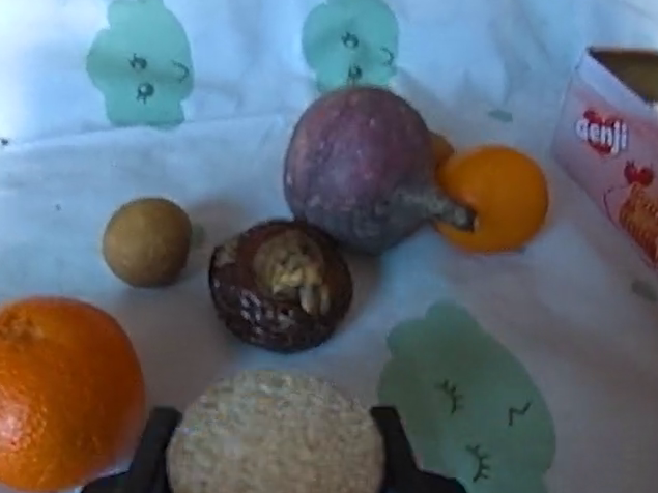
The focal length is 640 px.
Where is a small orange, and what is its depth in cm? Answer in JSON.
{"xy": [493, 198], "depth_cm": 18.6}
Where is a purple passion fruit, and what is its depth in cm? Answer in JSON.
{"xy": [361, 167], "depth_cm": 17.0}
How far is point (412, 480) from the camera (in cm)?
9.1
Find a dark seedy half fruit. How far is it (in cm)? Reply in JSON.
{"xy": [281, 286], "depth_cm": 16.3}
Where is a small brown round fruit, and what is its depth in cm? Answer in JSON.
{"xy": [146, 242], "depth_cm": 17.6}
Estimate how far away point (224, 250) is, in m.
0.174
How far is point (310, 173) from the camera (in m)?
0.176
